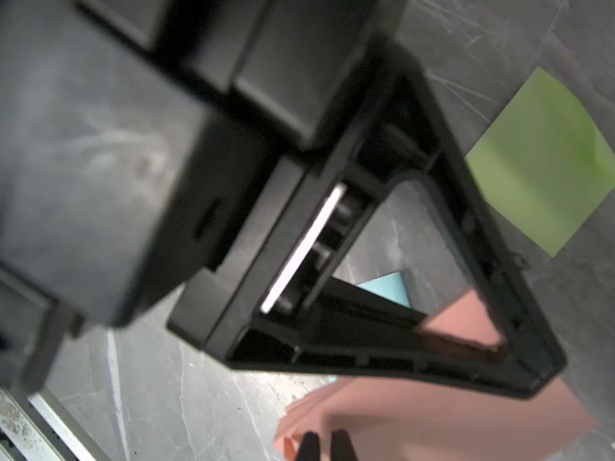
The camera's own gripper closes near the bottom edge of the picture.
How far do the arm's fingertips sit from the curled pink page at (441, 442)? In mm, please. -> Approximately 34 mm.
